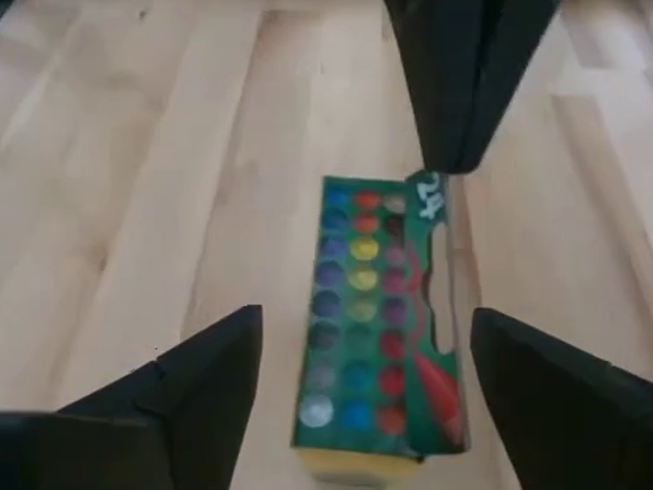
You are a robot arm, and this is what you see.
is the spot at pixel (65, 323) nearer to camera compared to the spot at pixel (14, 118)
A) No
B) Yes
B) Yes

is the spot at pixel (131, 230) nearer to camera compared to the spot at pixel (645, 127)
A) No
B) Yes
B) Yes

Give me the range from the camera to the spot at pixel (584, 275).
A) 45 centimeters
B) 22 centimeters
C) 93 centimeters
B) 22 centimeters

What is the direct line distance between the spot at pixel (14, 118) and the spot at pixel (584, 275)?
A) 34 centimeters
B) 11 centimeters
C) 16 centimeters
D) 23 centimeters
A) 34 centimeters

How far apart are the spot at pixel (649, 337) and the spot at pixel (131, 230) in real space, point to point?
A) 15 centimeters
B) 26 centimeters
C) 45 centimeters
B) 26 centimeters

